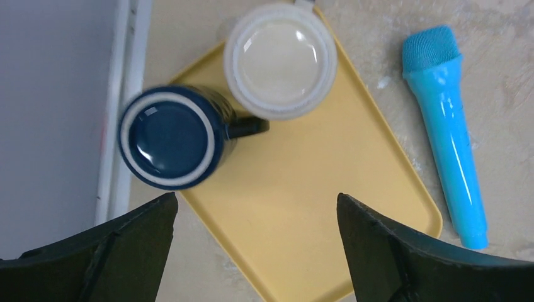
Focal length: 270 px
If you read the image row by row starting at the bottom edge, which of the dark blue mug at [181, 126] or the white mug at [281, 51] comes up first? the dark blue mug
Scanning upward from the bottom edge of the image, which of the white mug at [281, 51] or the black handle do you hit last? the white mug
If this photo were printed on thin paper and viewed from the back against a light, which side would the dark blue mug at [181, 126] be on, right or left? right
